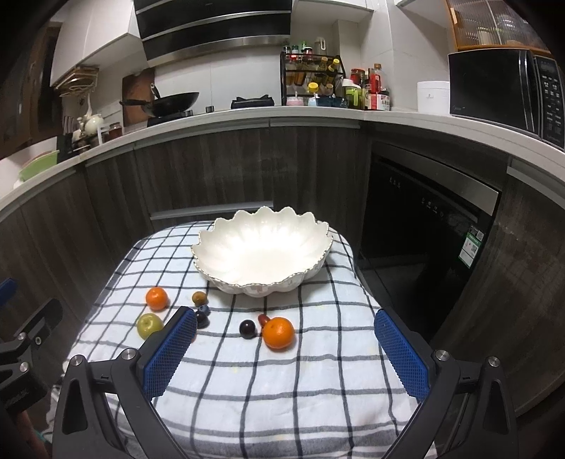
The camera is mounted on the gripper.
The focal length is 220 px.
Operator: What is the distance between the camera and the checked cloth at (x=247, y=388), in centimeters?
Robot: About 23 cm.
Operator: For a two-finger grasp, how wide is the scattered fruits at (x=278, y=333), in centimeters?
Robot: 5 cm
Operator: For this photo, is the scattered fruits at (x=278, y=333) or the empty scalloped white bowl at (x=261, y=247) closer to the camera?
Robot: The scattered fruits, it seems.
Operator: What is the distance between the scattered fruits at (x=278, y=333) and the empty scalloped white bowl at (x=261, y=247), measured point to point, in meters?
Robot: That's roughly 0.26 m.
